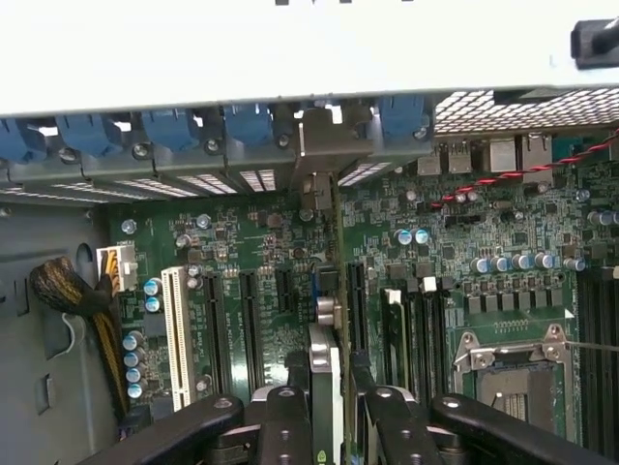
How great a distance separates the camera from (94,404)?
0.636ft

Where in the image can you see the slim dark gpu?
[324,299]

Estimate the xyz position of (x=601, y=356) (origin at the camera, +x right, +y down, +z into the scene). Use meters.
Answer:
(0.182, 0.075, 0.235)

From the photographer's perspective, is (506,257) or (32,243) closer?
(32,243)

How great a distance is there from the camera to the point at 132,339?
0.209 m

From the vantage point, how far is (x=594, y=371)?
235 millimetres

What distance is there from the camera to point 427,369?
0.227 m

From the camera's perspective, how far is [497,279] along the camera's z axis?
0.230 metres

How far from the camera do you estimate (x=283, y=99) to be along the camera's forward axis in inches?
2.78

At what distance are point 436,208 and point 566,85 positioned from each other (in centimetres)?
13.6

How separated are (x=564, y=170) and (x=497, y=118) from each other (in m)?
0.100

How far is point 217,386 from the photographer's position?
21.9 centimetres

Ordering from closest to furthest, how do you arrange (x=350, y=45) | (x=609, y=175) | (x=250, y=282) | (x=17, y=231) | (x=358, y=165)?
(x=350, y=45)
(x=358, y=165)
(x=17, y=231)
(x=250, y=282)
(x=609, y=175)

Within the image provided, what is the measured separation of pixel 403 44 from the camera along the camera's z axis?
0.071 metres

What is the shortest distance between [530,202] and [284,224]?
0.150 m

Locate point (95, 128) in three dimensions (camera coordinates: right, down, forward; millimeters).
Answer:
(-53, -27, 94)

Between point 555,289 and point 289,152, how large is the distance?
20.7 cm
